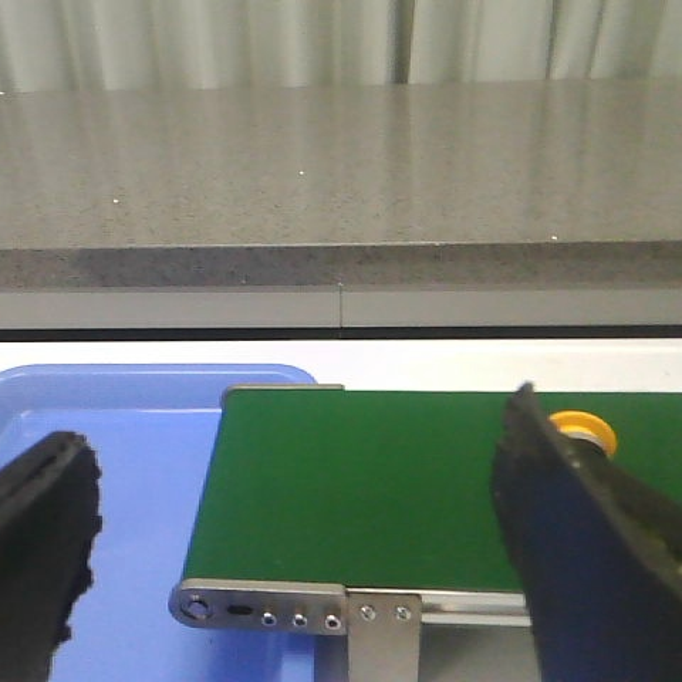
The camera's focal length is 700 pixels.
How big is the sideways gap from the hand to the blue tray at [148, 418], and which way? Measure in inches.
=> 4.2 inches to the left, roughly.
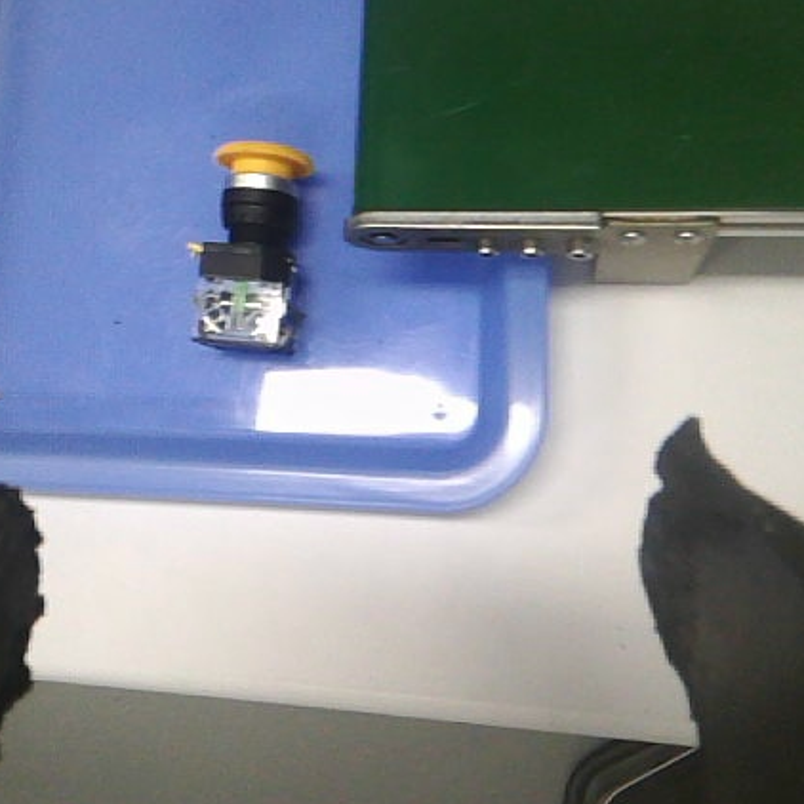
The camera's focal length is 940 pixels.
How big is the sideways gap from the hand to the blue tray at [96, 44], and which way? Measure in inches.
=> 4.0 inches to the left, roughly.
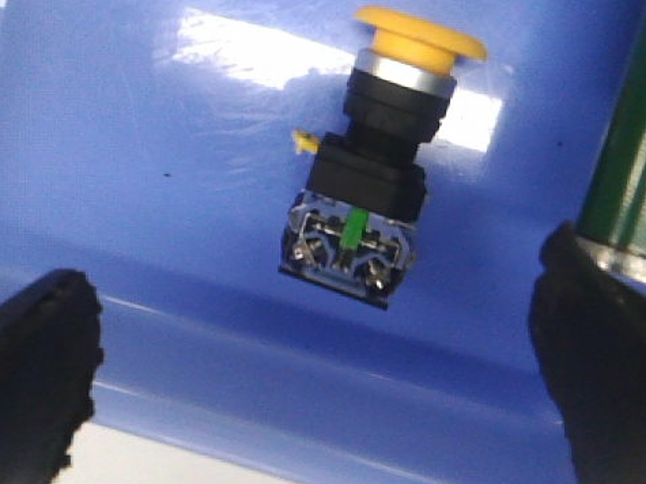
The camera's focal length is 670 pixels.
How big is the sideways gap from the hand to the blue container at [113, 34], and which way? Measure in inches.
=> 2.4 inches to the left, roughly.
